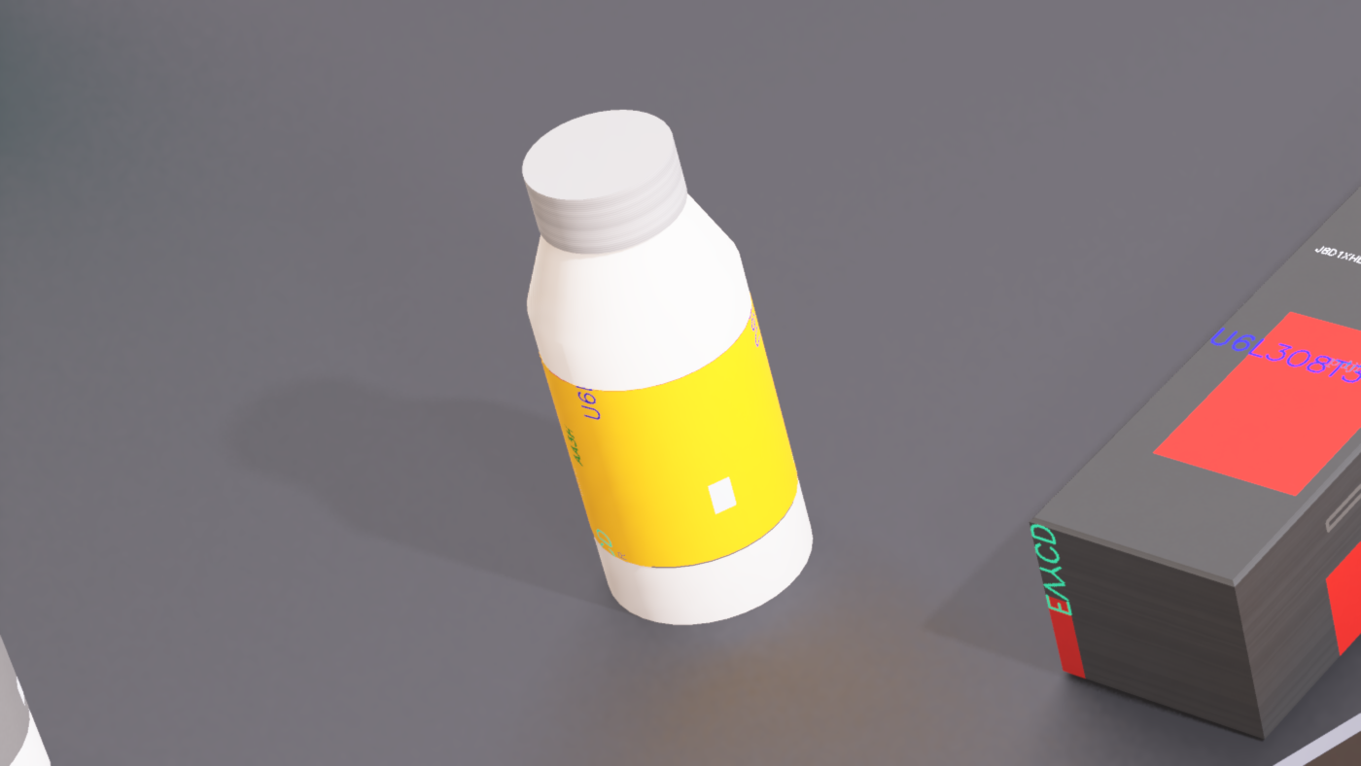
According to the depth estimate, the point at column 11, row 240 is 114.7 cm from the camera.
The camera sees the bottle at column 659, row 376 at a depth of 93.6 cm.
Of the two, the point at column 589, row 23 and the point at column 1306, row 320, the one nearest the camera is the point at column 1306, row 320.
